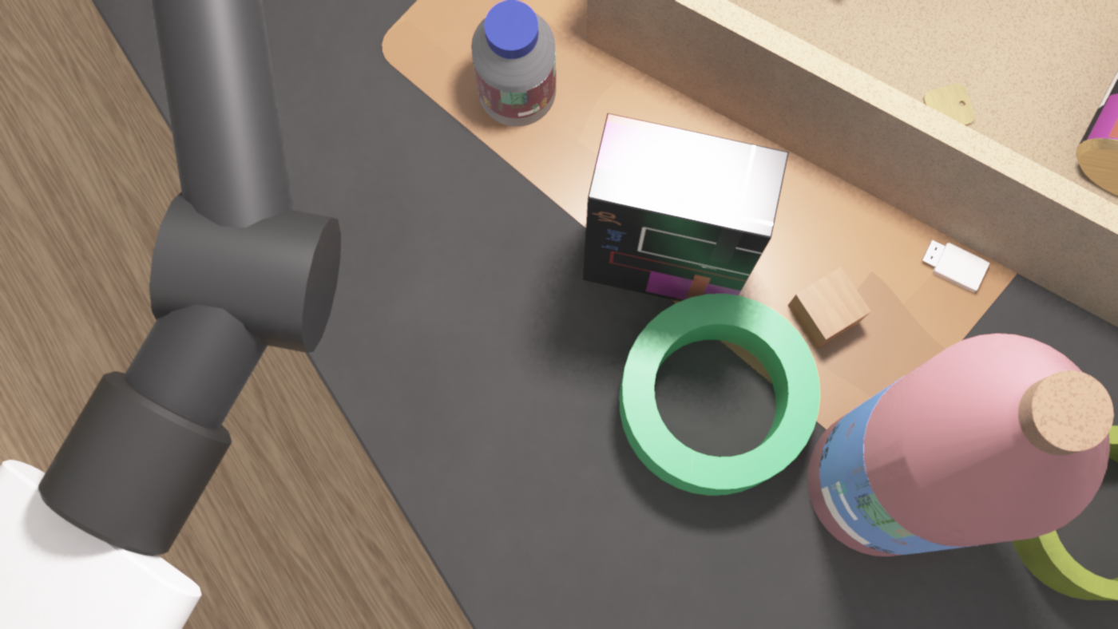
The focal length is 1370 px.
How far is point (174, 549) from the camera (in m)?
1.568
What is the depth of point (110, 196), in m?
1.653
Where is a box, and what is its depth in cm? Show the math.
Pixel: (678, 210)
Edges: (588, 195), (771, 234)
Size in pixels = sqrt((771 - 588)^2 + (234 - 195)^2) = 187 px
True size ≈ 9.0 cm
Distance = focal length * true size / size in pixels = 1370 * 9.0 / 187 = 65.9 cm
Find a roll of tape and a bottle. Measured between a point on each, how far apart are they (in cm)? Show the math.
Roll of tape: at (749, 335), depth ≈ 79.1 cm
Bottle: at (965, 451), depth ≈ 55.2 cm
Gap across the image ≈ 6.9 cm
Depth gap = 79.1 - 55.2 = 23.9 cm
Straight-line distance = sqrt(gap across the image^2 + depth gap^2) = sqrt(6.9^2 + 23.9^2) = 24.9 cm
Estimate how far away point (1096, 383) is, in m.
0.508
